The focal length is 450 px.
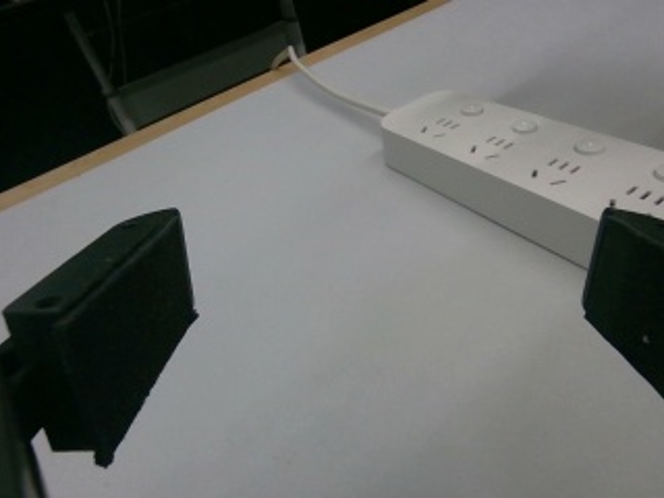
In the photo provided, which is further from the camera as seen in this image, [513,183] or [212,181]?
[212,181]

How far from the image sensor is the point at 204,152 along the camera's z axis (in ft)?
1.351

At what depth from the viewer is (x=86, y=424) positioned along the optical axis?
65mm

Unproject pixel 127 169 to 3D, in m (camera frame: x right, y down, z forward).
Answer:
(-0.187, -0.073, 0.422)

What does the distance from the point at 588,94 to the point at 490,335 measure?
25.4 centimetres

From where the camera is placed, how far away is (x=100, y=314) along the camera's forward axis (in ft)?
0.220

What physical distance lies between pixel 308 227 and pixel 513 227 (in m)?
0.126

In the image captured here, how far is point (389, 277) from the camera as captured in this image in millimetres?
242

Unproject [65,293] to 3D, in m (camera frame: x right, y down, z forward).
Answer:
(-0.037, 0.006, 0.065)

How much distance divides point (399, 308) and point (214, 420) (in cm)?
9.9

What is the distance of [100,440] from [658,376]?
0.092 metres

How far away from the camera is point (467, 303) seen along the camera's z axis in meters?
0.216

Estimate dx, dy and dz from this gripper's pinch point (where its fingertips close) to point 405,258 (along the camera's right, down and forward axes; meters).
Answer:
(0.026, 0.003, 0.139)

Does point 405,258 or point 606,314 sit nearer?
point 606,314

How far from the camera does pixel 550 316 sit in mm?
199

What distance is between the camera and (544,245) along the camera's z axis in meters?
0.229

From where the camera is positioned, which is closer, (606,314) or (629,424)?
(606,314)

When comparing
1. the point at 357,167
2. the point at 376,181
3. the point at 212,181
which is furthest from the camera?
the point at 212,181

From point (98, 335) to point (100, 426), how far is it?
1.3cm

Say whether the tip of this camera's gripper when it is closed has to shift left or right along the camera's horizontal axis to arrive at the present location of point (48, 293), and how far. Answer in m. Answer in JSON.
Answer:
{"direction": "left", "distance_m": 0.056}

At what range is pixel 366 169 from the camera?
13.01 inches

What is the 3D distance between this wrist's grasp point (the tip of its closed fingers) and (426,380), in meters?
0.099

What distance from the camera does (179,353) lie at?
233mm

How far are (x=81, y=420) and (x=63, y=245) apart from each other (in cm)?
32.5

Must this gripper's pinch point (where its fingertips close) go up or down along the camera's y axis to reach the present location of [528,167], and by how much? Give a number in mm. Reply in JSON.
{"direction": "up", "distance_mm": 46}

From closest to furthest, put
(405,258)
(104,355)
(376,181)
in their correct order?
(104,355), (405,258), (376,181)

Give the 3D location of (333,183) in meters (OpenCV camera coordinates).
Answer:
(0.001, -0.047, 0.325)
